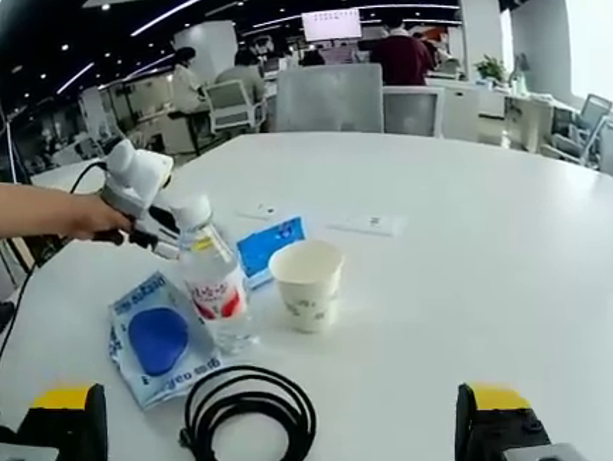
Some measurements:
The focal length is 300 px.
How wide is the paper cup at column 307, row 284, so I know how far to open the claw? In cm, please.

6.4 centimetres

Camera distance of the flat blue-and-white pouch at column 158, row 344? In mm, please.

341 millimetres

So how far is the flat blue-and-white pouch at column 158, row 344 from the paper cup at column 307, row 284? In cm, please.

20.1 centimetres

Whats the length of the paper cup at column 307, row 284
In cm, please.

9.5 centimetres

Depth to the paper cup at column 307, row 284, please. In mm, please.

281 millimetres

